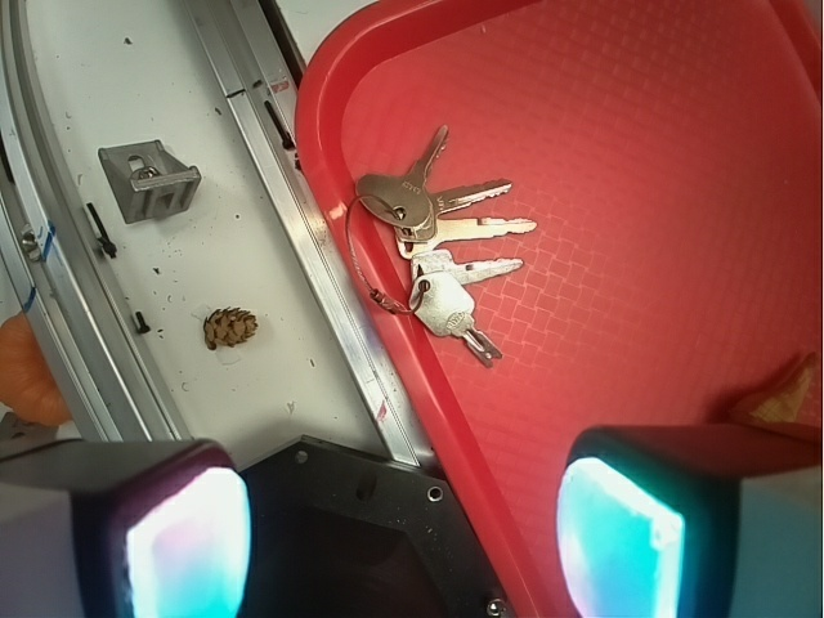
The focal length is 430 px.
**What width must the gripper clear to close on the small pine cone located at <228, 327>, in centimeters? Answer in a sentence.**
The small pine cone located at <228, 327> is roughly 2.5 cm across.

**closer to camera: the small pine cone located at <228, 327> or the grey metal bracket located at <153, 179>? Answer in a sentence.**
Comparing the small pine cone located at <228, 327> and the grey metal bracket located at <153, 179>, the smaller distance from the camera belongs to the grey metal bracket.

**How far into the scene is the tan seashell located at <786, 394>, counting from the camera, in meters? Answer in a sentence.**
The depth of the tan seashell located at <786, 394> is 0.186 m.

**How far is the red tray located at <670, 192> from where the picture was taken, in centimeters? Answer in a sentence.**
Measured from the camera, the red tray located at <670, 192> is 19.8 cm away.

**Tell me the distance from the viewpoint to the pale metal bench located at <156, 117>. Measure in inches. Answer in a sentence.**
The pale metal bench located at <156, 117> appears at a camera distance of 7.9 in.

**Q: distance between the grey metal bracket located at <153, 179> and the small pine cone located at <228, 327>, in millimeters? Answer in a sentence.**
The distance from the grey metal bracket located at <153, 179> to the small pine cone located at <228, 327> is 71 mm.

